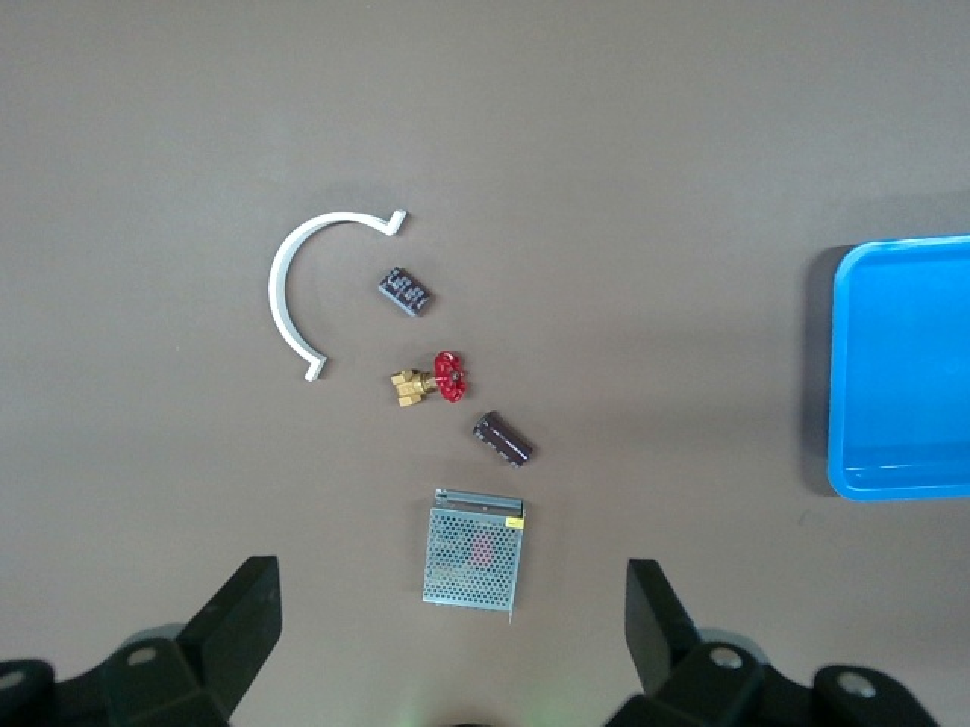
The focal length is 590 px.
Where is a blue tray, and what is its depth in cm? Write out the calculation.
Pixel: (901, 314)
Endpoints: (899, 241), (899, 499)
Size in pixels = 499 − 241 = 258 px
Physical size ≈ 26.1 cm
Distance from the camera = focal length × physical size / size in pixels = 590 × 26.1 / 258 = 59.7 cm
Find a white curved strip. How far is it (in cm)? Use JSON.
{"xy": [385, 226], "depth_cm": 58.0}
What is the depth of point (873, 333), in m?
0.597
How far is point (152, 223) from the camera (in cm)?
61.3
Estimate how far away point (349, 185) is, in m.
0.597
